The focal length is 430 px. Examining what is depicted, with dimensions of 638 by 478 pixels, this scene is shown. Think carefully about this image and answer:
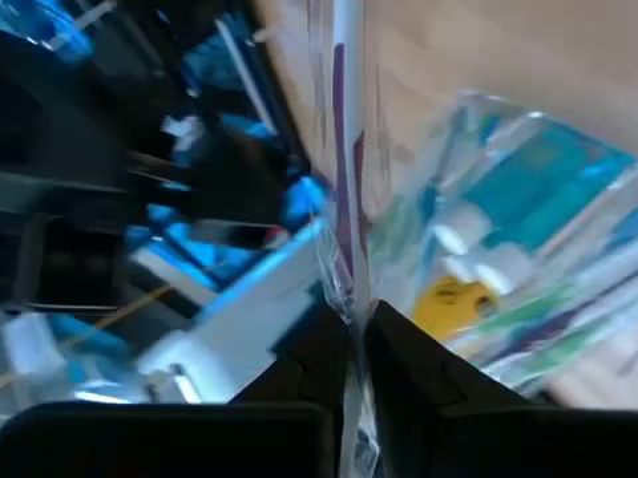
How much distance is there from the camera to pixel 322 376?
0.066 meters

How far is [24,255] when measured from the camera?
18.7 centimetres

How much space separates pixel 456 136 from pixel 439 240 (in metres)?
0.083

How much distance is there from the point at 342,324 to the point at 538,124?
23.4 centimetres

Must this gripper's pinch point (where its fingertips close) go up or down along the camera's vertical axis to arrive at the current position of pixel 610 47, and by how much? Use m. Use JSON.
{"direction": "up", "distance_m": 0.109}

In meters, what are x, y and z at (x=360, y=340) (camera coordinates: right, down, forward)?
(0.009, 0.022, 0.093)

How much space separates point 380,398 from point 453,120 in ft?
0.879

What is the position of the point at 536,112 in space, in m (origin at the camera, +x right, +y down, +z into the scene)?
(0.132, -0.077, 0.262)

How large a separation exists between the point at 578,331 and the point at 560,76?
5.56 inches

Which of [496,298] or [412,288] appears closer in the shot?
[496,298]

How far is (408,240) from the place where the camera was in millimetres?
286

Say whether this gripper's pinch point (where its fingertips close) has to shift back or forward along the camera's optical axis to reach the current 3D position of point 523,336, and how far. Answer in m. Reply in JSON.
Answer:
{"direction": "forward", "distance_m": 0.141}

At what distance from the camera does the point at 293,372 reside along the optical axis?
2.65 inches

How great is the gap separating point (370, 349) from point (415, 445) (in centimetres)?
2.5

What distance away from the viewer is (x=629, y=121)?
0.709 ft

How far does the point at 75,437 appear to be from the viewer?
3.5 cm

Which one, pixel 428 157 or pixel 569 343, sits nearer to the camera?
pixel 569 343

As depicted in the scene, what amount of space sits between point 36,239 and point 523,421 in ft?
0.692

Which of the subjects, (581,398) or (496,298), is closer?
(496,298)

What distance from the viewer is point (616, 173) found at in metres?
0.232

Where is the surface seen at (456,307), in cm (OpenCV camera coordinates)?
(8.4, 4.2, 26.5)

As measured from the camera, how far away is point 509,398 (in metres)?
0.061

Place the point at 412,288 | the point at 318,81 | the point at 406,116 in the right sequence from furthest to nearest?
the point at 318,81 → the point at 406,116 → the point at 412,288

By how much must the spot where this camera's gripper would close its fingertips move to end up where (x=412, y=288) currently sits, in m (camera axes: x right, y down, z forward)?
(0.053, 0.012, 0.173)

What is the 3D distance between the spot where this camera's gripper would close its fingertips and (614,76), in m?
0.192

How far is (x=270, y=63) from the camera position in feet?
2.009

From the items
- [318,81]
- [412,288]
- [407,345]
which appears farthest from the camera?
[318,81]
